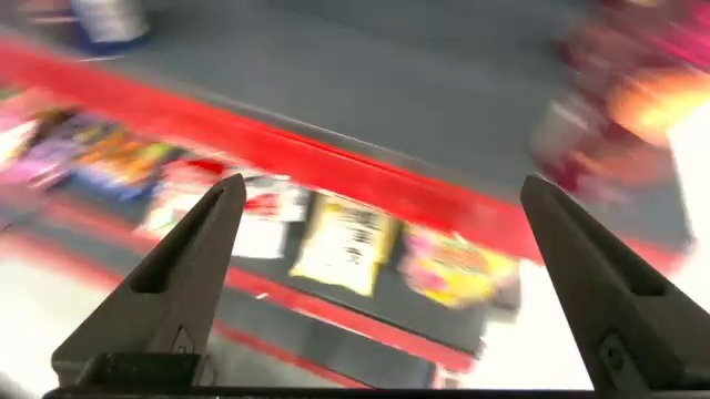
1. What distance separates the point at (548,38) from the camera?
Around 0.353 m
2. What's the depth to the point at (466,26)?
Around 0.354 m
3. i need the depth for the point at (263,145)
Around 0.268 m
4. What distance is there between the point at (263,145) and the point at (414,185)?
Around 0.113 m
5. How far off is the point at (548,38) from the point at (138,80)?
Around 0.369 m
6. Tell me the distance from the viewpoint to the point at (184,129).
Around 0.280 m
